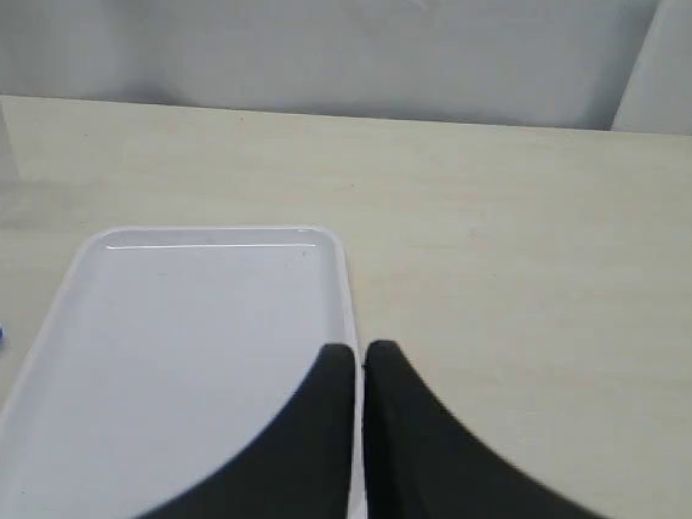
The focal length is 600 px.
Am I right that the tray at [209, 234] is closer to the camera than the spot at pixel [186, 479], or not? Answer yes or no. No
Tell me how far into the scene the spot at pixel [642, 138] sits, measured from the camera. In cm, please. 66.1 cm
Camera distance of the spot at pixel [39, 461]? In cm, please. 30.8 cm
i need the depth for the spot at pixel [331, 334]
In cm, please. 39.1 cm
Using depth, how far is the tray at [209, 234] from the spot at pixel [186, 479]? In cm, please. 21.0 cm
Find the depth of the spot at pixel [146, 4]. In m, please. 0.637 m
